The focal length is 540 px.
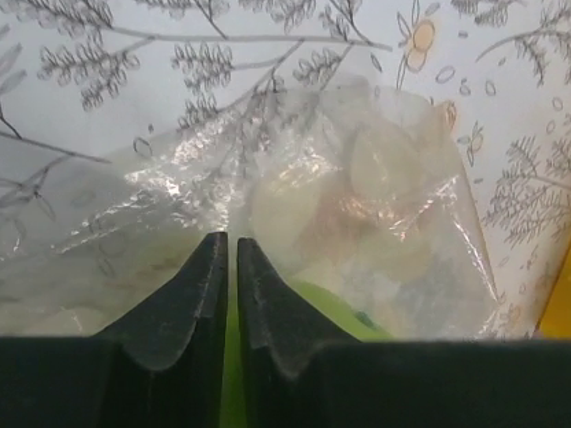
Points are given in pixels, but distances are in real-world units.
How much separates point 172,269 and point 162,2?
80 millimetres

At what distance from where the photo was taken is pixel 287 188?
7.06 inches

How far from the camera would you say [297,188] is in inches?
7.16

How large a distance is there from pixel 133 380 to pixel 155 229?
4.67 inches

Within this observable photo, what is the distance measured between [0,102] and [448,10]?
150mm

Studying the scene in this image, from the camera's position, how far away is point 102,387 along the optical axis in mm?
37

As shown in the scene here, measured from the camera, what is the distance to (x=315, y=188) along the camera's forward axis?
187mm

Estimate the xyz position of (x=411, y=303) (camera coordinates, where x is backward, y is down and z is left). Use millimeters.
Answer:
(-252, 40, -56)

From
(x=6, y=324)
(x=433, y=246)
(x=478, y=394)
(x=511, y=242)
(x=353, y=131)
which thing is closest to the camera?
(x=478, y=394)

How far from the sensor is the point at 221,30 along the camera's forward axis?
142 millimetres

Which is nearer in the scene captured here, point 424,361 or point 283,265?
point 424,361

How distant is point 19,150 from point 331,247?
11.6 centimetres

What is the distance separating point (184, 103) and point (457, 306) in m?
0.189

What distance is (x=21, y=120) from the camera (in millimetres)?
121

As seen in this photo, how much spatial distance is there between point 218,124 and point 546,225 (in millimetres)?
221

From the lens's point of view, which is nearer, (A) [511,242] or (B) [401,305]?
(B) [401,305]

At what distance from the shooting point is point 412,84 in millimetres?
195

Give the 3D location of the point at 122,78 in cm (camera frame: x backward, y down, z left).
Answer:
(-13.2, -3.4, 4.1)

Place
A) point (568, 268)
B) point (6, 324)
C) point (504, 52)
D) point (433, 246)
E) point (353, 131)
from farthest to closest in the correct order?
point (568, 268)
point (433, 246)
point (504, 52)
point (353, 131)
point (6, 324)

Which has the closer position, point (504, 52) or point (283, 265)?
point (283, 265)

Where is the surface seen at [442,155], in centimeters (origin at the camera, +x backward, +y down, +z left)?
(-22.2, -2.4, -6.3)

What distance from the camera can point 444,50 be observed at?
0.197m

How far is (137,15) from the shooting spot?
127 mm
